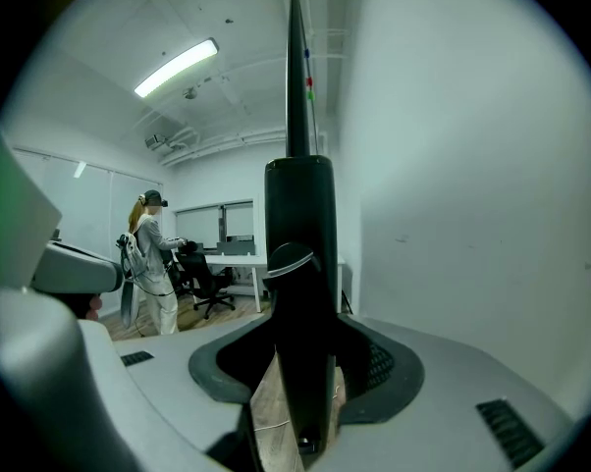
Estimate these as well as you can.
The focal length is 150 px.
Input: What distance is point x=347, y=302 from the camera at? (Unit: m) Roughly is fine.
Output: 2.03 meters.
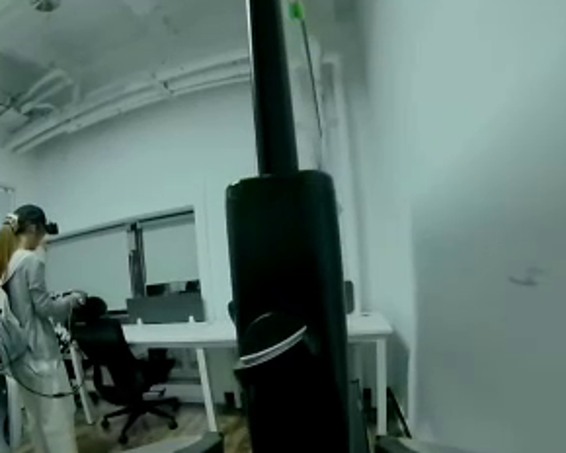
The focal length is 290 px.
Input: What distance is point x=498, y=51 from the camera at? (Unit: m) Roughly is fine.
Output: 0.55 meters.
